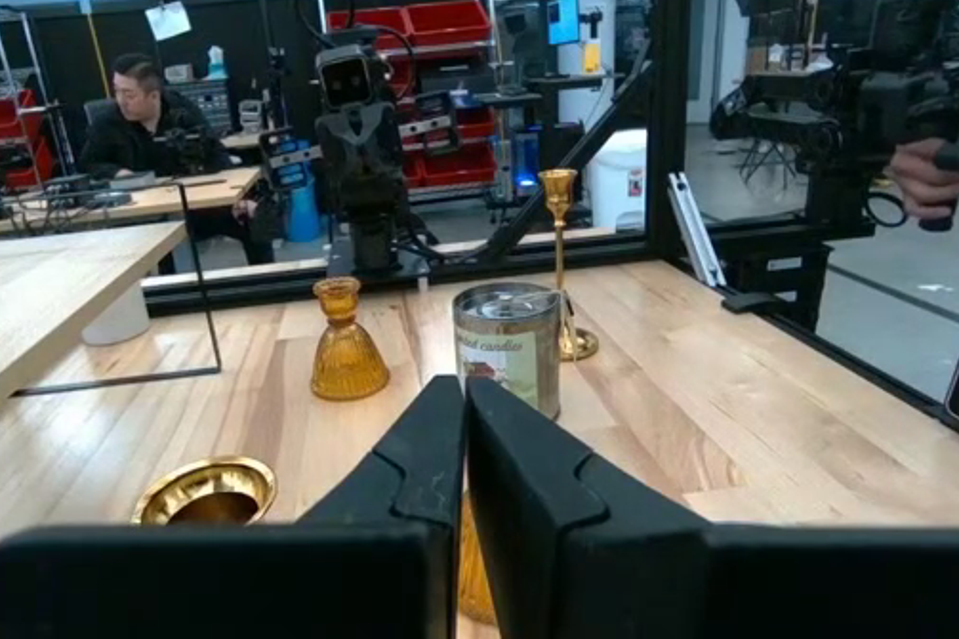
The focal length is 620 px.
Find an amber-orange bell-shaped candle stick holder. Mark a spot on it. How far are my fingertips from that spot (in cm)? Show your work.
Where the fingertips would meet: pixel (464, 409), depth ≈ 11.0 cm
Amber-orange bell-shaped candle stick holder: pixel (349, 365), depth ≈ 51.1 cm
Forward = object depth - fingertip depth = 51.1 - 11.0 = 40.1 cm
Right of the fingertips ≈ -5.7 cm
Down from the fingertips ≈ 3.3 cm
Total distance = sqrt(forward^2 + right^2 + down^2) = sqrt(40.1^2 + (-5.7)^2 + 3.3^2) = 40.6 cm
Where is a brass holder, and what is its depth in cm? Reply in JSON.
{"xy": [578, 340], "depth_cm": 56.4}
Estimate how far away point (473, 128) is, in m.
4.42
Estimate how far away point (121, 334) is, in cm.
68.2
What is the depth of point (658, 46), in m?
0.70
